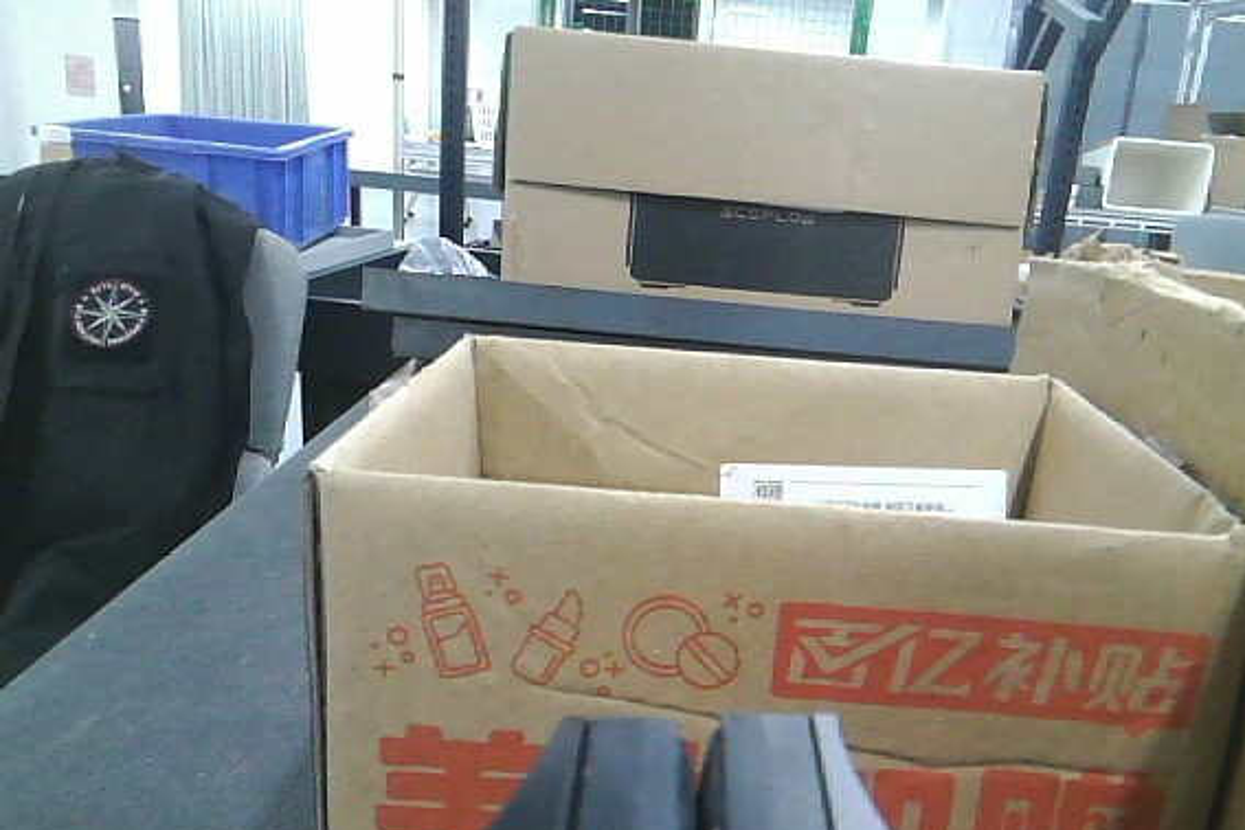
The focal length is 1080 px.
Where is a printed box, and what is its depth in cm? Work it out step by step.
Position in the image: (769, 662)
Endpoints: (316, 624), (1225, 736)
Size in pixels = √((1225 - 316)² + (736 - 624)²) = 916 px
Physical size ≈ 19.9 cm
Distance from the camera = focal length · physical size / size in pixels = 1080 · 19.9 / 916 = 23.5 cm
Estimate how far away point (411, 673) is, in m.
0.244
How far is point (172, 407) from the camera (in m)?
1.116
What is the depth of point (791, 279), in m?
0.911
